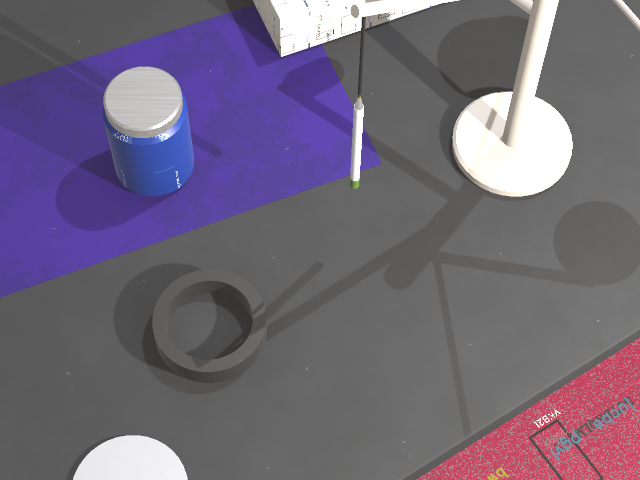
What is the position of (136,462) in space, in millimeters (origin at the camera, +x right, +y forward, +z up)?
(-154, 1155, -187)

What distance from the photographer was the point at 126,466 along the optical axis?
3.784 feet

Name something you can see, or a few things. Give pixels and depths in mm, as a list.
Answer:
- pen (356,143): 1121 mm

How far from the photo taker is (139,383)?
1194mm

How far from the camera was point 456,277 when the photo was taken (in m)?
1.246

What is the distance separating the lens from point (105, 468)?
3.781 ft

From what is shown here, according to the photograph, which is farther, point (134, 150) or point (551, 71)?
point (551, 71)

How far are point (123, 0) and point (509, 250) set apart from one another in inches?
18.52

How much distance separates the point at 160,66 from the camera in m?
1.355

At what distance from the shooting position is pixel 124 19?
1.383 m

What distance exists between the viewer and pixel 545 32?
1.141m

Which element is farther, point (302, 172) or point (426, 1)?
point (302, 172)

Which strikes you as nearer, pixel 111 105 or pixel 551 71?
pixel 111 105

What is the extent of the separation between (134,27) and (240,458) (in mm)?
468

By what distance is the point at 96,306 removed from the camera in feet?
4.033

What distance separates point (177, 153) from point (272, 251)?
4.90 inches

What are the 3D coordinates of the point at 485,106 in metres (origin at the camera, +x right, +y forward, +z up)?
(0.159, 1.319, 0.128)

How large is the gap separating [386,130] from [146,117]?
0.824 feet
